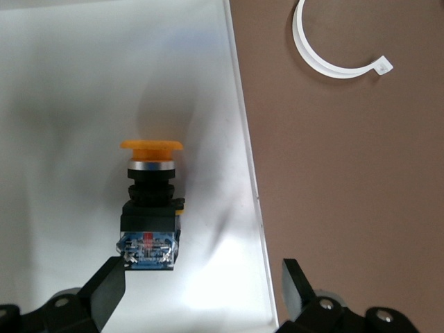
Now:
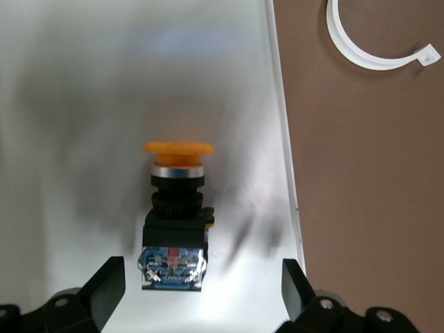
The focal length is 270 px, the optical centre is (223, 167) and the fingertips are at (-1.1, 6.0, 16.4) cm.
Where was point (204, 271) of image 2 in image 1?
[176, 253]
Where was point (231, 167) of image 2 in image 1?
[199, 163]
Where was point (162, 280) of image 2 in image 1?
[139, 261]
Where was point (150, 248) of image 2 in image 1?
[127, 232]
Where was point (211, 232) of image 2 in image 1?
[183, 220]
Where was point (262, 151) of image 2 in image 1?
[227, 148]
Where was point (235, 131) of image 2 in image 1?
[203, 131]
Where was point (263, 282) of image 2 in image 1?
[231, 264]
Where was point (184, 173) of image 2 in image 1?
[156, 165]
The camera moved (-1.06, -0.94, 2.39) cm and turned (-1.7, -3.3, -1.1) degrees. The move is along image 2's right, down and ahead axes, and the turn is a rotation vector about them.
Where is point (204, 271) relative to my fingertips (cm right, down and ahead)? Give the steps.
Same point in image 1: (176, 253)
Lens distortion: small
Corrected for the turn = (176, 253) rotated by (1.7, 3.3, 1.1) degrees = (191, 243)
Disparity in y = 243 − 271 = -28 px
Pixels from centre = 243 − 167 = 76 px
Depth = (focal length × move down − pixels from centre × move ahead) / disparity = (270 × (-0.94) − 76 × 2.39) / (-28) = (-253.8 − 181.64) / (-28) = -435.44 / (-28) = 15.6 cm
Right of the camera = (x − centre x) × depth / focal length = (204 − 223) × 15.6 / 270 = -1.1 cm
Down from the camera = (y − centre y) × depth / focal length = (271 − 167) × 15.6 / 270 = 6.0 cm
Offset = (right, down, depth) − fingertips = (-1.1, 6.0, 15.6) − (-1.1, 6.0, 16.4) = (0.0, 0.0, -0.8) cm
Between the fingers? yes
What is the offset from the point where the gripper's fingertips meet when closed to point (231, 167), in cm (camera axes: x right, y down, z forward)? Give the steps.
Same point in image 1: (199, 163)
Lens distortion: small
Corrected for the turn = (199, 163) rotated by (1.7, 3.3, 1.1) degrees = (215, 155)
Disparity in x = 215 − 231 = -16 px
Pixels from centre = 215 − 223 = -8 px
Depth = (focal length × move right − pixels from centre × move ahead) / disparity = (270 × (-1.06) − (-8) × 2.39) / (-16) = (-286.2 − (-19.12)) / (-16) = -267.08 / (-16) = 16.7 cm
Right of the camera = (x − centre x) × depth / focal length = (231 − 223) × 16.7 / 270 = 0.5 cm
Down from the camera = (y − centre y) × depth / focal length = (167 − 167) × 16.7 / 270 = 0.0 cm
Offset = (right, down, depth) − fingertips = (0.5, 0.0, 16.7) − (-1.1, 6.0, 16.4) = (1.6, -6.0, 0.3) cm
Between the fingers? no
